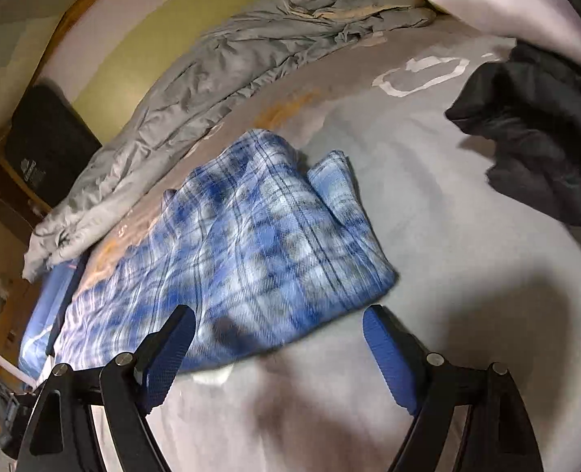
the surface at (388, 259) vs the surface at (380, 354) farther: the surface at (388, 259)
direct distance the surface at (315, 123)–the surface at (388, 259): 22.2 centimeters
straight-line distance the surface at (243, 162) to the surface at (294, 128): 14.4 centimeters
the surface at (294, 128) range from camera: 32.0 centimeters
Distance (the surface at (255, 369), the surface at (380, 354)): 8.1 centimeters
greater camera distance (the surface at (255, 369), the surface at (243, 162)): the surface at (243, 162)
